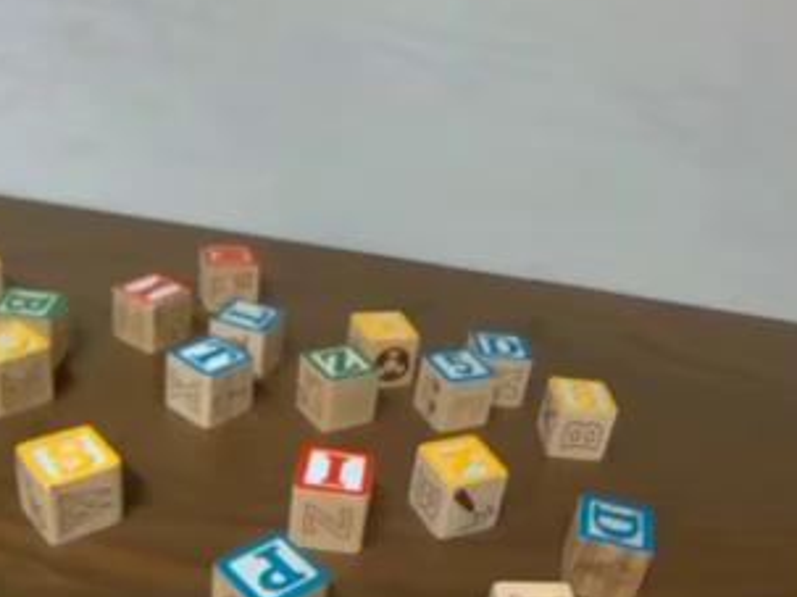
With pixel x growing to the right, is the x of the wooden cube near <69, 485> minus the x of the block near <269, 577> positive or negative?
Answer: negative
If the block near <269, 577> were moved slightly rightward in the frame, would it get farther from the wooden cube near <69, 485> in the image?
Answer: yes
